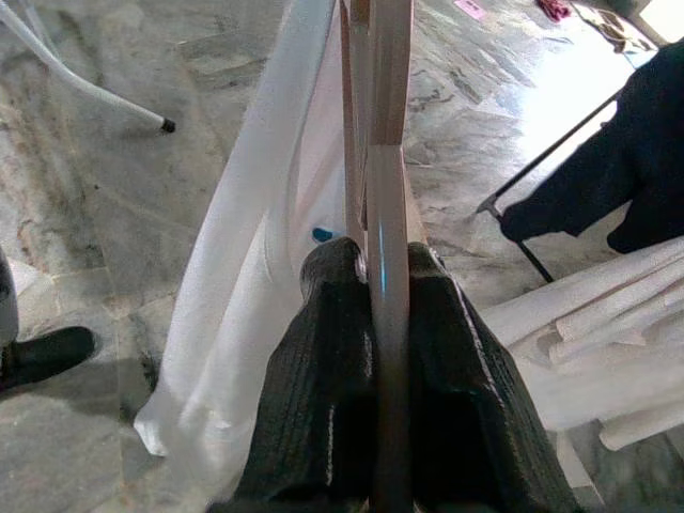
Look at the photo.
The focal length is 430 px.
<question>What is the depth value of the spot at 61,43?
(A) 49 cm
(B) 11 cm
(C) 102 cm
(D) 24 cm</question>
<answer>(C) 102 cm</answer>
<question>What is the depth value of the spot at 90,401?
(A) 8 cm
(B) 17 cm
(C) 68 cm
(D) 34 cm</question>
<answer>(C) 68 cm</answer>
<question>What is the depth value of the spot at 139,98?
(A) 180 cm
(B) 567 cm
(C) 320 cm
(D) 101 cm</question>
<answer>(D) 101 cm</answer>
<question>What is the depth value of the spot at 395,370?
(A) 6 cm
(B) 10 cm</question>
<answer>(A) 6 cm</answer>
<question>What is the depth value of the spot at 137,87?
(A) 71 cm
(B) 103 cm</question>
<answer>(B) 103 cm</answer>
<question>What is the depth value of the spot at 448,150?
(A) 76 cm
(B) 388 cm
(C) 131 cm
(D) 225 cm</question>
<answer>(C) 131 cm</answer>
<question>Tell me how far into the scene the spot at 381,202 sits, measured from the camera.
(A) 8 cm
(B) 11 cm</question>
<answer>(A) 8 cm</answer>
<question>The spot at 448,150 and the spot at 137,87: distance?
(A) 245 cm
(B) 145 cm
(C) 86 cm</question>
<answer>(C) 86 cm</answer>
